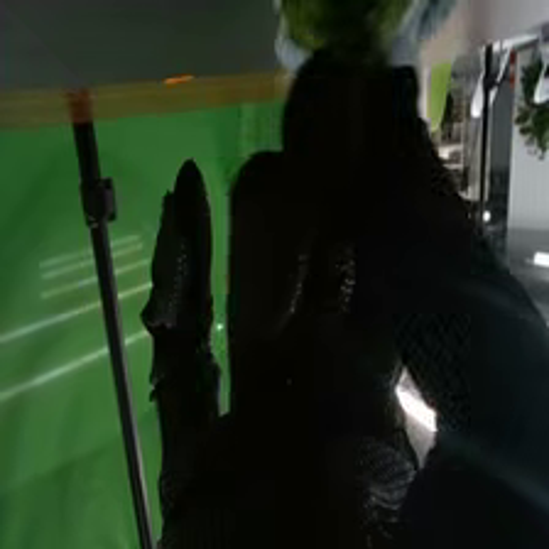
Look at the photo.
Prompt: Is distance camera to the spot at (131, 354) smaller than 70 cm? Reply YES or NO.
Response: NO.

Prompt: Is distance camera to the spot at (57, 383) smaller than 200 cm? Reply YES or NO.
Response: YES.

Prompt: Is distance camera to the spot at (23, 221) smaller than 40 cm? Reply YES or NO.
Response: NO.

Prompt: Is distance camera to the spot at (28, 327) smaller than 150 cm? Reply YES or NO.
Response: YES.

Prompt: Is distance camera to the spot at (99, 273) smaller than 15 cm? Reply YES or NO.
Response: NO.

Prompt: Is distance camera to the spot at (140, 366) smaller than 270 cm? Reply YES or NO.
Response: YES.

